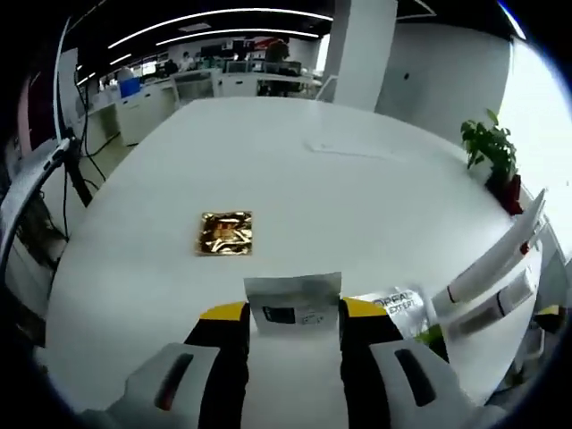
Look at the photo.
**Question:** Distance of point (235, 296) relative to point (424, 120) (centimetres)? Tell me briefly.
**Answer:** Approximately 312.9 cm.

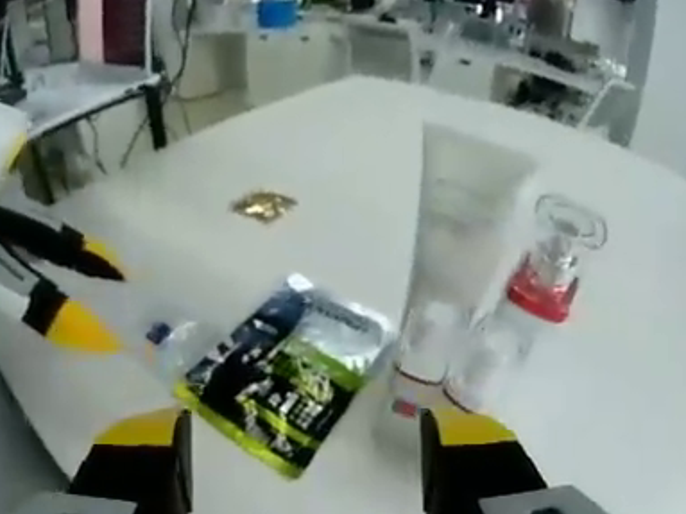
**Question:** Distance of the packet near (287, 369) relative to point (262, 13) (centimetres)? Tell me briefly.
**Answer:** Approximately 310.8 cm.

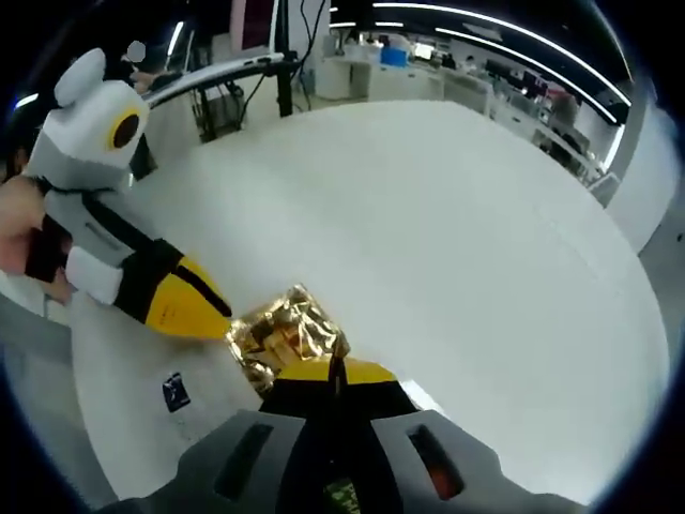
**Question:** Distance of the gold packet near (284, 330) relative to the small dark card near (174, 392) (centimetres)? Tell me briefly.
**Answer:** Approximately 9.0 cm.

